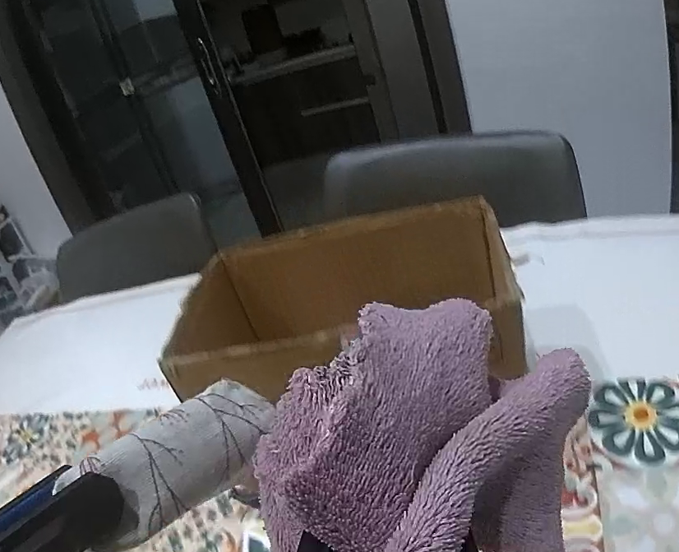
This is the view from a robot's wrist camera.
1. What's the range from the camera to the purple towel at pixel x=418, y=444? Tell me briefly.
The depth is 10.3 cm.
2. How far is the purple towel at pixel x=418, y=444 located from point x=404, y=197? Tell me briefly.
About 62.4 cm, straight-line.
3. Who's closer to the camera, point x=404, y=197 or point x=20, y=135? Tell me briefly.
That's point x=404, y=197.
4. In this image, which is closer: point x=277, y=117 or point x=572, y=194? Tell me briefly.
The nearer one is point x=572, y=194.
5. quick check: point x=297, y=151 or point x=581, y=57 closer to cam? Tell me briefly.
Looks like point x=581, y=57.
6. How much distance separates the camera from point x=311, y=508? Tell me briefly.
About 9.3 cm.
7. Estimate the true distance between point x=311, y=508 and point x=581, y=57. Tell me briefly.
Somewhere around 140.3 cm.
